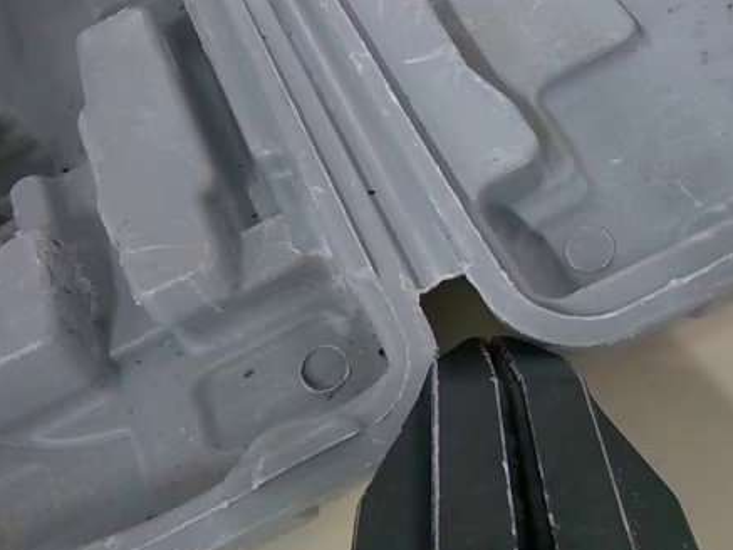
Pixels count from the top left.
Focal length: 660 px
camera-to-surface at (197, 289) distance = 11 centimeters
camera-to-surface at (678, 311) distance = 8 centimeters
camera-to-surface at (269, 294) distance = 11 centimeters
